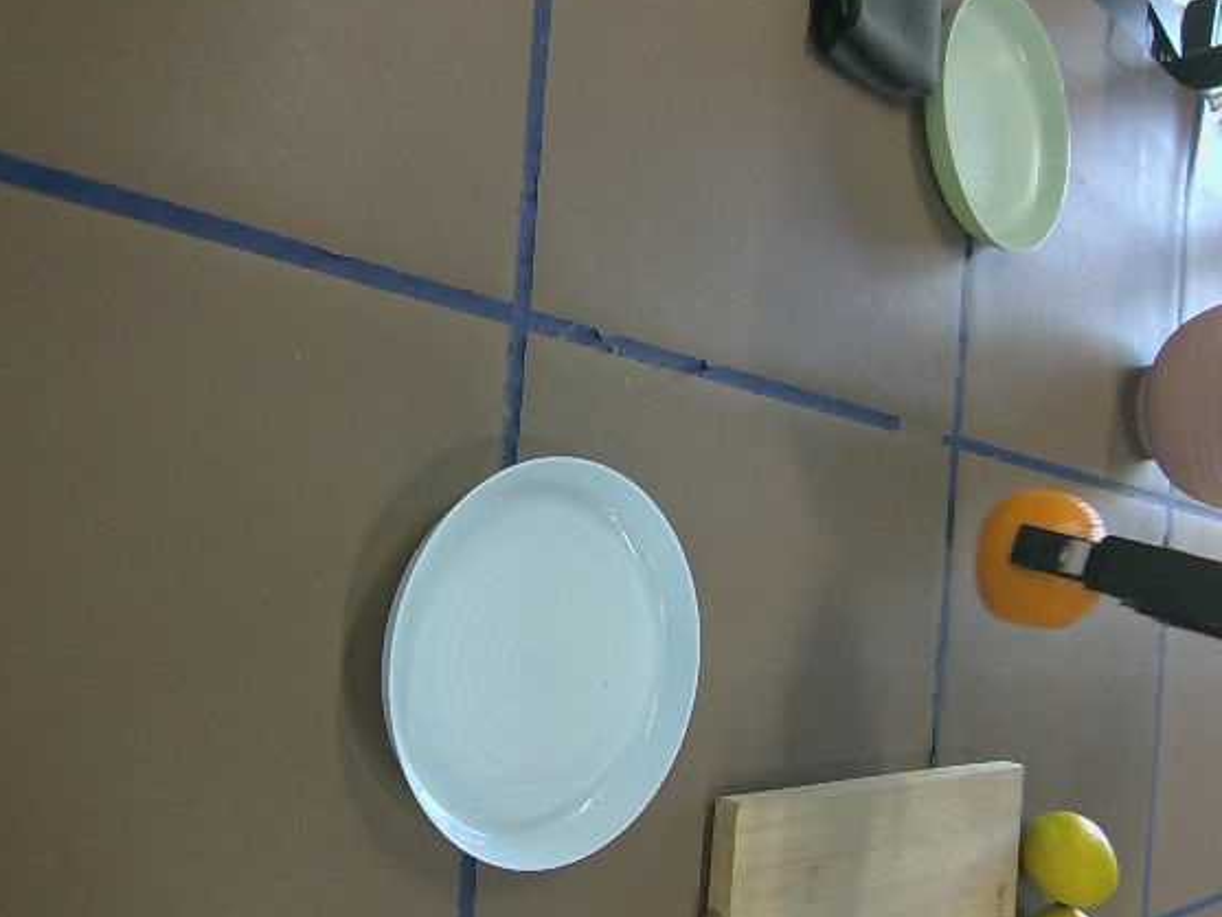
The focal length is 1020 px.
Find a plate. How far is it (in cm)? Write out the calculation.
Pixel: (542, 643)
Edges: (541, 459), (541, 867)
Size in pixels = 867 − 459 = 408 px
True size ≈ 18.5 cm
Distance from the camera = focal length × true size ÷ size in pixels = 1020 × 18.5 ÷ 408 = 46.2 cm
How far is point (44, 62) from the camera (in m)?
0.342
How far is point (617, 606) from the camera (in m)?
0.507
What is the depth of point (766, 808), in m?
0.564
